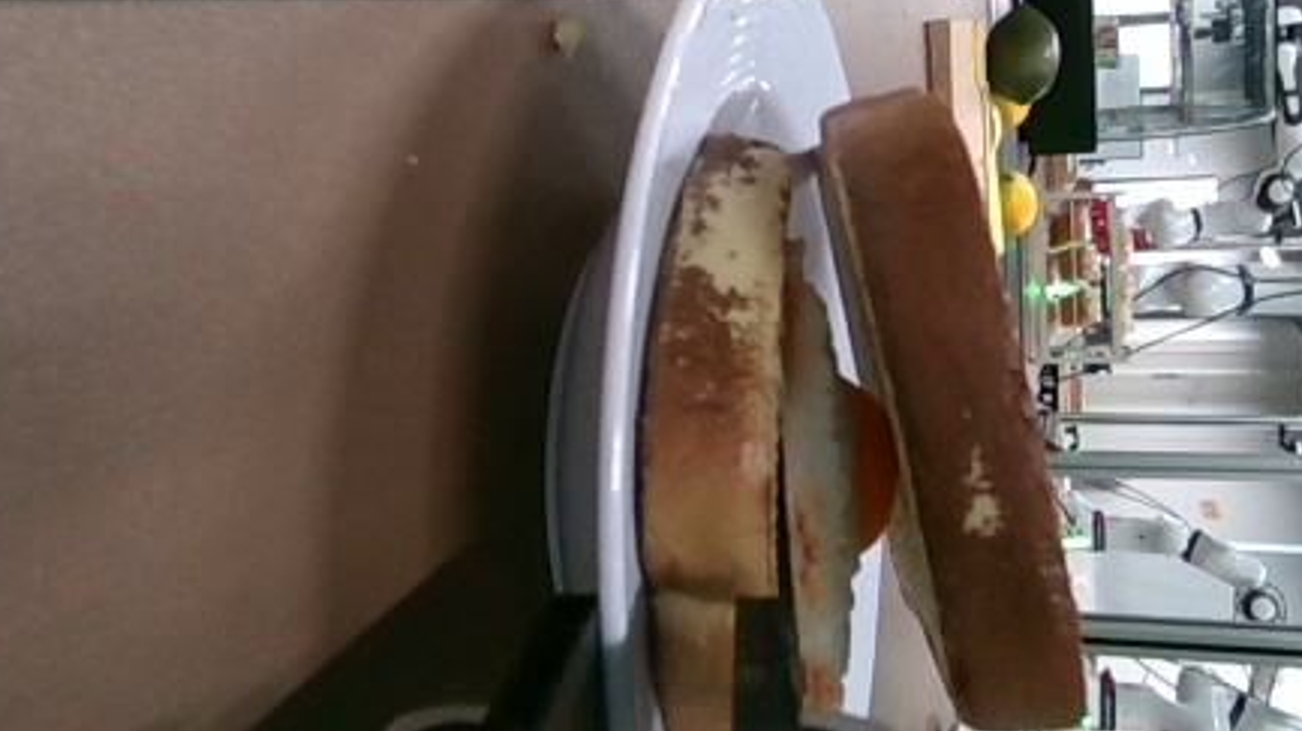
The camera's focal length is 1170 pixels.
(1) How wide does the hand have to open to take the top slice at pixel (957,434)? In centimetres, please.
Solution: I'd estimate 2.0 centimetres.
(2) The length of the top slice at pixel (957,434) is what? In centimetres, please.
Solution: My estimate is 10.0 centimetres.
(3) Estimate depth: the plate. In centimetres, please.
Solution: It's roughly 24.9 centimetres from the lens.
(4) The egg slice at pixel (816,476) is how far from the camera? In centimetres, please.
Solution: The egg slice at pixel (816,476) sits about 18.6 centimetres away.
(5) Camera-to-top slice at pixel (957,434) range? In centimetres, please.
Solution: Somewhere near 16.4 centimetres.
